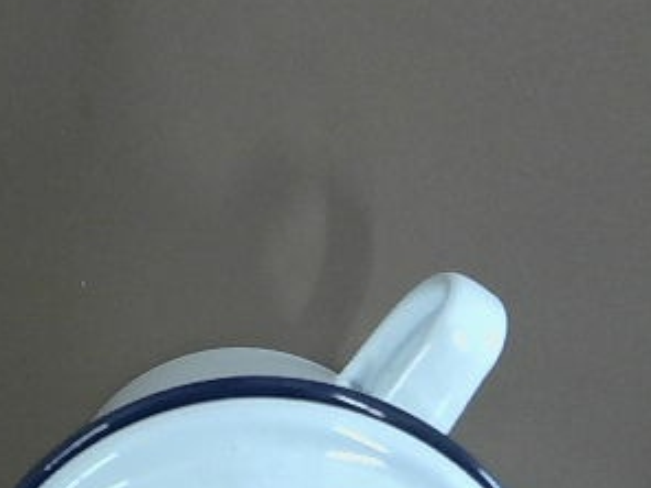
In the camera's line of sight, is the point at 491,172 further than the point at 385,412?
Yes

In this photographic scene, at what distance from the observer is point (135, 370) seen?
10.61 inches

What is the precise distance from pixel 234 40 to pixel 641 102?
10.8 cm

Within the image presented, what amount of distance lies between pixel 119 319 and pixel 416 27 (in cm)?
11.0

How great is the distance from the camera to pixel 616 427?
11.19 inches

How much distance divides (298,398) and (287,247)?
0.340 feet

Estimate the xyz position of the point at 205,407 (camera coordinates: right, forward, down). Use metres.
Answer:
(-0.020, 0.169, 0.027)

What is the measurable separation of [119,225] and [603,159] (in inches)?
5.07

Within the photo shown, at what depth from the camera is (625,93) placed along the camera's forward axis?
0.282 m

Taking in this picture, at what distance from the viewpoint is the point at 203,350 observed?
0.271 metres

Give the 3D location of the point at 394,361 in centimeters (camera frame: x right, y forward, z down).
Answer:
(1.4, 21.2, 2.4)

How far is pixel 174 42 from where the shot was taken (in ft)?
0.881

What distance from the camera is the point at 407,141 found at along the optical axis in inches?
10.87

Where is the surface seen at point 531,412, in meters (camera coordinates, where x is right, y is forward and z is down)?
(0.054, 0.281, 0.045)

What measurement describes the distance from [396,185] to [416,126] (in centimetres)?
1.6

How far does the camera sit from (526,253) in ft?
0.920

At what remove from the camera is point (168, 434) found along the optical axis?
0.546 feet

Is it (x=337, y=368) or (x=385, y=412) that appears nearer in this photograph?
(x=385, y=412)

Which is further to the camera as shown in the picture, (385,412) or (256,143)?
(256,143)

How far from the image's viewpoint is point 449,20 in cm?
27.7

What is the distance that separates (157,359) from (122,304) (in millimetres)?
18
